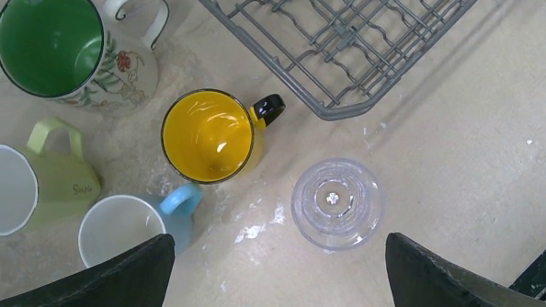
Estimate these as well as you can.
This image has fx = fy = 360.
Horizontally, the pale yellow-green mug near (46, 186) is offset from the gripper to the left.
The gap between the jaw tips and the dish rack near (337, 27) is about thirteen inches.
The distance separating the yellow mug near (211, 133) from the fingertips is eleven inches.
The camera is separated from the pale yellow-green mug near (46, 186) by thirteen inches.
